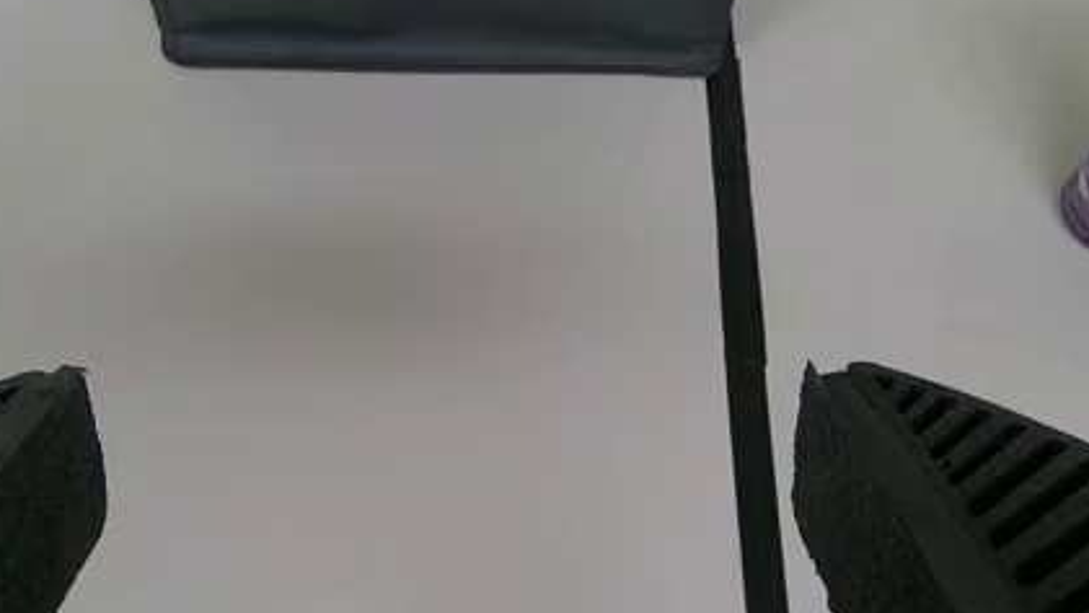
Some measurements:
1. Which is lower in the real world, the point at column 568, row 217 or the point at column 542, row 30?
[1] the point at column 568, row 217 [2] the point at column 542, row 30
[1] the point at column 568, row 217
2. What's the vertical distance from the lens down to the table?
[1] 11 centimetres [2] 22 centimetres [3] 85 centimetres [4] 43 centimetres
[4] 43 centimetres
